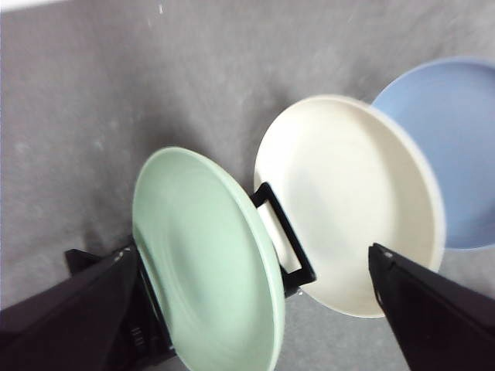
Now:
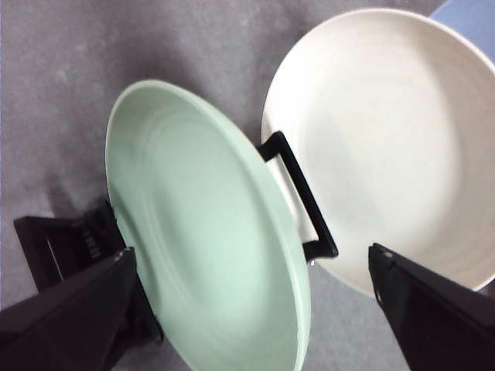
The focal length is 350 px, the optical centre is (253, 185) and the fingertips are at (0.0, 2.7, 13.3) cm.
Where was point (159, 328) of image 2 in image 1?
[172, 347]
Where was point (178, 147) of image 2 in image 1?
[190, 194]
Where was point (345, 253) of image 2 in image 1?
[324, 280]
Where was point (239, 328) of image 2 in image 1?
[235, 337]
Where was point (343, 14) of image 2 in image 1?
[308, 99]
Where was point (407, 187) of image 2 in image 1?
[365, 223]
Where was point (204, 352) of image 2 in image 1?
[208, 365]
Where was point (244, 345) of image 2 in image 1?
[240, 352]
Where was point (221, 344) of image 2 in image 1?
[222, 355]
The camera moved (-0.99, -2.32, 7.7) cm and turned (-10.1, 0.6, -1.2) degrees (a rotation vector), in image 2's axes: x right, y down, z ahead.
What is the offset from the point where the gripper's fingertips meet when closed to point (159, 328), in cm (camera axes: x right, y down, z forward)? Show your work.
Match in image 1: (172, 347)
Lens distortion: small
With the camera's turn undone = (172, 347) rotated by (10.1, -0.6, 1.2) degrees = (171, 276)
Parallax in y = 276 − 328 = -52 px
Pixels from centre = 276 − 185 = 91 px
Depth = (focal length × move down − pixels from centre × move ahead) / parallax = (350 × (-2.32) − 91 × 7.7) / (-52) = (-812 − 700.7) / (-52) = -1512.7 / (-52) = 29.1 cm
Right of the camera ≈ -7.7 cm
Down from the camera ≈ 11.7 cm
From the fingertips = (right, down, depth) − fingertips = (-7.7, 11.7, 29.1) − (0.0, 2.7, 13.3) = (-7.7, 9.0, 15.8) cm
If I closed now, would that point be between the fingertips? no
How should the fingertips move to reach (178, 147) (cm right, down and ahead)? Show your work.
Match in image 1: (190, 194)
Lens distortion: small
With the camera's turn undone = (190, 194) rotated by (10.1, -0.6, 1.2) degrees = (186, 130)
Parallax in y = 130 − 147 = -17 px
Pixels from centre = 130 − 185 = -55 px
Depth = (focal length × move down − pixels from centre × move ahead) / parallax = (350 × (-2.32) − (-55) × 7.7) / (-17) = (-812 − (-423.5)) / (-17) = -388.5 / (-17) = 22.9 cm
Right of the camera = (x − centre x) × depth / focal length = (178 − 253) × 22.9 / 350 = -4.9 cm
Down from the camera = (y − centre y) × depth / focal length = (147 − 185) × 22.9 / 350 = -2.5 cm
From the fingertips = (right, down, depth) − fingertips = (-4.9, -2.5, 22.9) − (0.0, 2.7, 13.3) = (-4.9, -5.2, 9.6) cm
If I closed now, would that point be between the fingertips? no
